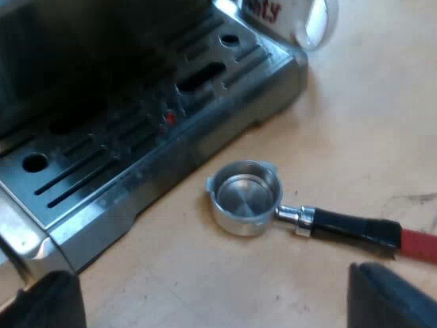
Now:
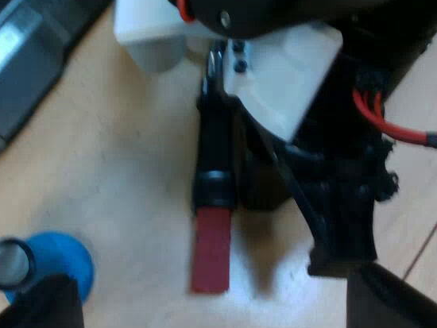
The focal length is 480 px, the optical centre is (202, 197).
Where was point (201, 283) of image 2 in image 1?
out of view
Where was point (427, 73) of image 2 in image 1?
[410, 279]
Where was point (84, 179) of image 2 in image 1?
[126, 313]
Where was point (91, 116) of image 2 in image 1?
[142, 265]
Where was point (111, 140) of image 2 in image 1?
[153, 286]
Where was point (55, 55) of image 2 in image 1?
[127, 217]
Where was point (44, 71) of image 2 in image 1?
[117, 226]
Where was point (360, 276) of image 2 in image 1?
on the gripper
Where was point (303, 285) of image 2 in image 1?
out of view
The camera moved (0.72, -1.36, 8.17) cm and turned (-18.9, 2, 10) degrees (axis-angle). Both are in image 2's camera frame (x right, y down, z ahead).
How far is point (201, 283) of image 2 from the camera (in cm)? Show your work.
Same point in image 1: out of view, so can't triangulate
Estimated depth ≈ 25.9 cm
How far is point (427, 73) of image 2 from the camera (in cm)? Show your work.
Same point in image 1: (410, 279)
Lens distortion: small
With the camera's turn undone = (410, 279) rotated by (18.9, -2, -10) degrees = (390, 84)
Parallax in x = 390 - 427 = -37 px
Pixels from centre = 390 - 202 = 188 px
Depth = (focal length · move right - pixels from centre · move ahead) / parallax = (480 · 0.72 - 188 · 8.17) / (-37) = (345.6 - 1535.96) / (-37) = -1190.36 / (-37) = 32.2 cm
